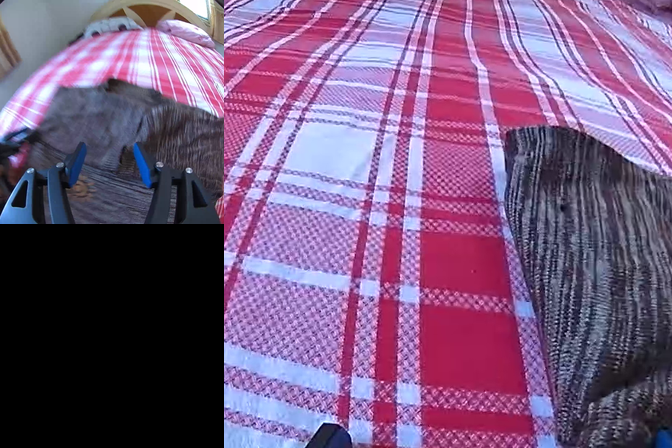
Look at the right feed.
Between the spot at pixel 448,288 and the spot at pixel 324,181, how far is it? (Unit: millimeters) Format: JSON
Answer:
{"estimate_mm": 75}
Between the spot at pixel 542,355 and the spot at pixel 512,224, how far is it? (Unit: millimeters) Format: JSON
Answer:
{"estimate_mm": 54}
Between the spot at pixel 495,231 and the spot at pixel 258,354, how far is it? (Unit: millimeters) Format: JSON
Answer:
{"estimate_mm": 101}
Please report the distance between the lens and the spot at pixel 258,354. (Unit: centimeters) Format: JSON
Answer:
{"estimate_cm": 11.9}
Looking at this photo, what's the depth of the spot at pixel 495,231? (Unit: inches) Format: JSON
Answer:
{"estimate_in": 7.0}
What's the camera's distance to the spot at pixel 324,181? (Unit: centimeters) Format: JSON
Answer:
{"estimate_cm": 18.6}
